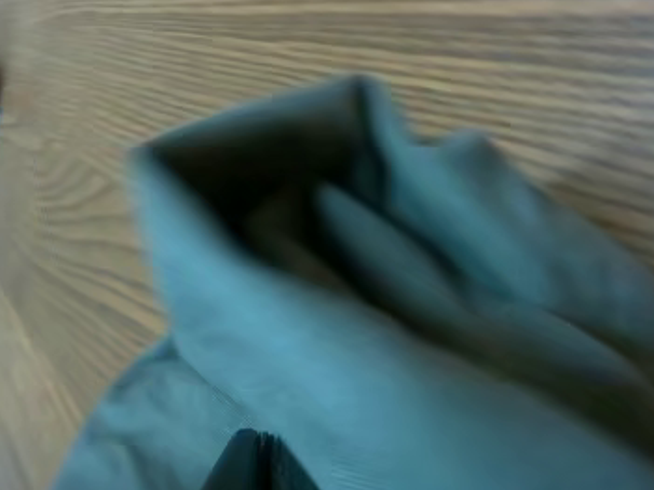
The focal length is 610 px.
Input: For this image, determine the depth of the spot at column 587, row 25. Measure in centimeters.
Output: 14.2 cm.
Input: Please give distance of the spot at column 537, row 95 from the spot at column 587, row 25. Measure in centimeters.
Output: 1.8 cm.
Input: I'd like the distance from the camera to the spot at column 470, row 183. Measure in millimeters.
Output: 150 mm.
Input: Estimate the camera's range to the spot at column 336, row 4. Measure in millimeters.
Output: 204 mm.
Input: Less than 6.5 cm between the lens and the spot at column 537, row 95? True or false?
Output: False.
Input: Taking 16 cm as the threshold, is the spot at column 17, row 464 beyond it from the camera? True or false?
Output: True.
